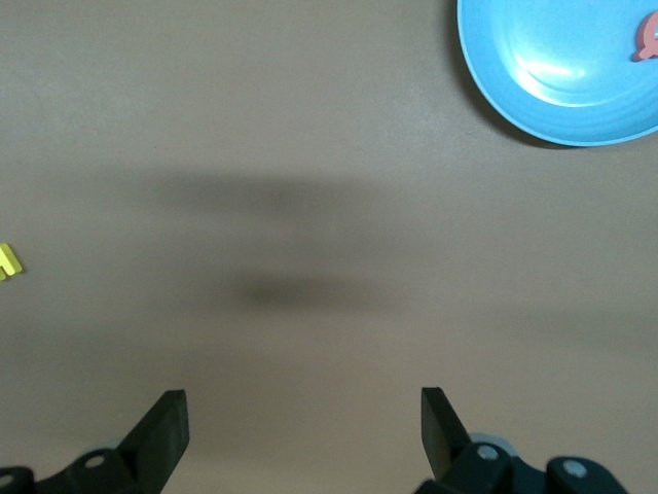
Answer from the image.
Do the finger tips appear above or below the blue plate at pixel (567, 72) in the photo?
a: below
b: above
a
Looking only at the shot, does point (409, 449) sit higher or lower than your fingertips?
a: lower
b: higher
a
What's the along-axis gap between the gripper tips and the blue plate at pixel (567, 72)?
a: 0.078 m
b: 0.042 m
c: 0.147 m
c
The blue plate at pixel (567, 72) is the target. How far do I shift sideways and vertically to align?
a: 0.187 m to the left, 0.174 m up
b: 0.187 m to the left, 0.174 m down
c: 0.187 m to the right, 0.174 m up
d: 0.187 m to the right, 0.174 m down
c
